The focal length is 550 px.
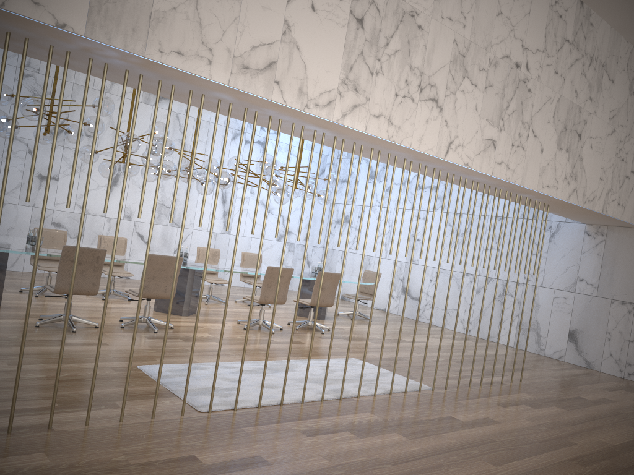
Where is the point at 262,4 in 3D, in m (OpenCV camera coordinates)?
(-0.40, -1.71, 4.02)

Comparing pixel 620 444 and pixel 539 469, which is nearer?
pixel 539 469

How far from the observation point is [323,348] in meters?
7.66

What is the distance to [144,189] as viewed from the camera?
3.87 meters

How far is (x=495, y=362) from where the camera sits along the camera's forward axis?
7013 millimetres

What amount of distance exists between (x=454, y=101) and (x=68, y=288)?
4.78m

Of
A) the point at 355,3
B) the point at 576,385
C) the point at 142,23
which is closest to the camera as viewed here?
the point at 142,23

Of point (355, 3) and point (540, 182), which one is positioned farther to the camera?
point (540, 182)

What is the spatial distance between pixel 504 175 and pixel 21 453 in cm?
529

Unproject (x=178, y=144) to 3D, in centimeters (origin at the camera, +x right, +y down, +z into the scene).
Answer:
(-308, -207, 1218)

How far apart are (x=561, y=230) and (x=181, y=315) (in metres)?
6.94

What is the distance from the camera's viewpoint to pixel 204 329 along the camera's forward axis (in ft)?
25.3

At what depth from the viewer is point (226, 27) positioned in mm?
3854

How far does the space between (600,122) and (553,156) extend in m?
1.34

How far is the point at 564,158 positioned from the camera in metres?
7.07

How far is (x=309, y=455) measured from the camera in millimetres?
3865

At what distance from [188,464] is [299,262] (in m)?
11.3

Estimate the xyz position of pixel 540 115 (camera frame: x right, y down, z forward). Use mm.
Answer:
(2680, -1461, 6594)

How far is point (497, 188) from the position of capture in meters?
7.08

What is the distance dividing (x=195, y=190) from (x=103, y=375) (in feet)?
26.3

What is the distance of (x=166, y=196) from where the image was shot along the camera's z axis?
39.8ft

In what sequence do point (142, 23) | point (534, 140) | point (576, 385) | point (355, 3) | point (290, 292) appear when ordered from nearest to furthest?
point (142, 23) < point (355, 3) < point (534, 140) < point (576, 385) < point (290, 292)
